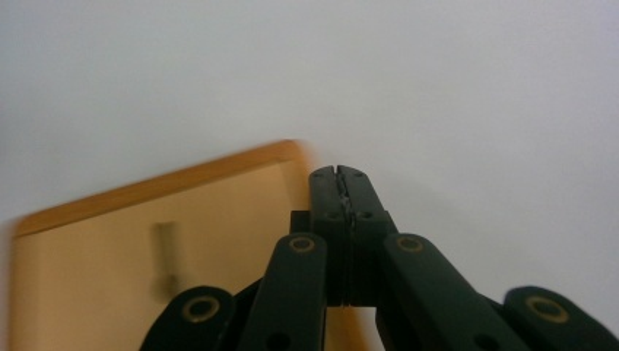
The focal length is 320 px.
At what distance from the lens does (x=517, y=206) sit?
127 millimetres

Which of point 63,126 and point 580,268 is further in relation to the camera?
point 63,126

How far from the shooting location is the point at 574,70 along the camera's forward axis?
14.3 cm

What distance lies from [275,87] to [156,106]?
5.9 centimetres

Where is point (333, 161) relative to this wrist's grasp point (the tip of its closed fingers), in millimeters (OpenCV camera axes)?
(2, -13, 28)

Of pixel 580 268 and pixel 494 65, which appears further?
pixel 494 65

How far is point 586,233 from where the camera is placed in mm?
122

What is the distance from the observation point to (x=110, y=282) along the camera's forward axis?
0.385ft

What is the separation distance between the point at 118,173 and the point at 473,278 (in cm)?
15.9

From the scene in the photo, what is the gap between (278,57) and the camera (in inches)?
6.21

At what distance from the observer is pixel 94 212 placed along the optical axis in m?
0.133

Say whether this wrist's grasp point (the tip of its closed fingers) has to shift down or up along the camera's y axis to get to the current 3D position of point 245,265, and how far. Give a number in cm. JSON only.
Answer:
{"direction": "down", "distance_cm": 2.6}

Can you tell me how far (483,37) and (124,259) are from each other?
18.7cm

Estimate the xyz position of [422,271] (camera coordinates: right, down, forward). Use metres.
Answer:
(0.023, 0.019, 0.063)

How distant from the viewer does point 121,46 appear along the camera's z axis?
0.167m

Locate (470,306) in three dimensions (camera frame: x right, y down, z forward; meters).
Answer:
(0.028, 0.022, 0.054)

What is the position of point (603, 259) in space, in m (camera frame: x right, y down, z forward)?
(0.111, 0.032, 0.119)

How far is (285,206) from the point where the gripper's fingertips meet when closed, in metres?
0.021

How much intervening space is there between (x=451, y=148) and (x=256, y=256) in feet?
0.307

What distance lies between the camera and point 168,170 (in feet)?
0.476

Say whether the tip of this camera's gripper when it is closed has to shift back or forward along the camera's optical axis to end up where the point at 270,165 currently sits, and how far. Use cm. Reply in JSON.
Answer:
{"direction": "forward", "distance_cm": 1.9}

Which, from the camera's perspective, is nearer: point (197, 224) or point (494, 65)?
point (197, 224)

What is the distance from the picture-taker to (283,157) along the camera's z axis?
13.8 cm

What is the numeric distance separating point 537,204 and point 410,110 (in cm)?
6.4
